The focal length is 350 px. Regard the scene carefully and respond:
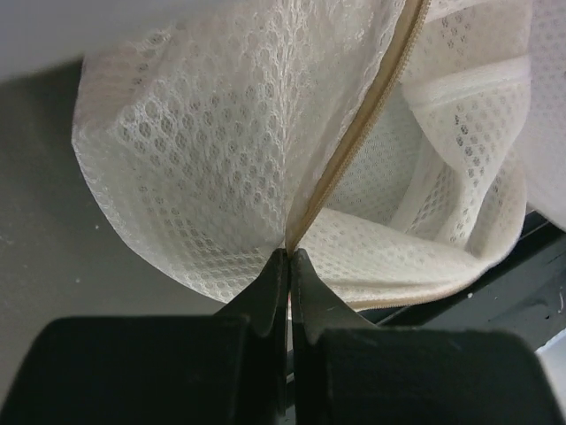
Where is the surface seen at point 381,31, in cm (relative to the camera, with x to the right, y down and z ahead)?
(3.3, -6.3, 11.9)

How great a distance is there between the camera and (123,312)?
0.477 ft

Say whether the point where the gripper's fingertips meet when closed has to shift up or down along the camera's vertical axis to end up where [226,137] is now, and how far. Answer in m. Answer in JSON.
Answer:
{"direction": "up", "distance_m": 0.043}

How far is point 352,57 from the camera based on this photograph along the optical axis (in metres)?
0.121

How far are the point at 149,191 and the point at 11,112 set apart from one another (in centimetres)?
4.9

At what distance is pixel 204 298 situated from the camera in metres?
0.161

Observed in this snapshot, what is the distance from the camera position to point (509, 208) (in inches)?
6.39

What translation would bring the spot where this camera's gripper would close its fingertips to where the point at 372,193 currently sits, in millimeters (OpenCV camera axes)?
(42, -29, 27)

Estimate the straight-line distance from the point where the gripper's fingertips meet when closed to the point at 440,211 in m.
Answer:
0.075

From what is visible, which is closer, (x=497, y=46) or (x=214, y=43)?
(x=214, y=43)

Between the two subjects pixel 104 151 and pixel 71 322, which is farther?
pixel 104 151

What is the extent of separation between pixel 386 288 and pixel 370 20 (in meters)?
0.107

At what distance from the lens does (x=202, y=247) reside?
0.406 ft

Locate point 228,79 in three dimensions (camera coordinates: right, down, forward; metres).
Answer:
(-0.017, -0.039, 0.102)

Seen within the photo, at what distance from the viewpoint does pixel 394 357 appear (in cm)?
3.2

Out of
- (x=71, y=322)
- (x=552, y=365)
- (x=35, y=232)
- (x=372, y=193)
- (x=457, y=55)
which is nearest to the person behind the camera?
(x=71, y=322)

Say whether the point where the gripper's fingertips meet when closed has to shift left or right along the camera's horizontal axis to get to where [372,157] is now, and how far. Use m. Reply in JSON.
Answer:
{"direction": "right", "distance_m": 0.041}

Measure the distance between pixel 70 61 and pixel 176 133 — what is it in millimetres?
43

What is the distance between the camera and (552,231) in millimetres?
282

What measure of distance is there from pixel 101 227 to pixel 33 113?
0.044 metres

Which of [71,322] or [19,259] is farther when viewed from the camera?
[19,259]

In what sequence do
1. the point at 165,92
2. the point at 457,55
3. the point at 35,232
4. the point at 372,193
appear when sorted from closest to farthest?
the point at 165,92, the point at 35,232, the point at 457,55, the point at 372,193

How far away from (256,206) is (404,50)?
76 millimetres

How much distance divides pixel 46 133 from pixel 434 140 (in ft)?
0.494

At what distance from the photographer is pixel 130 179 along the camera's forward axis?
10.7cm

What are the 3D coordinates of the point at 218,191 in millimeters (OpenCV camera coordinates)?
(-23, -7, 116)

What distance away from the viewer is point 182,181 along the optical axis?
0.112m
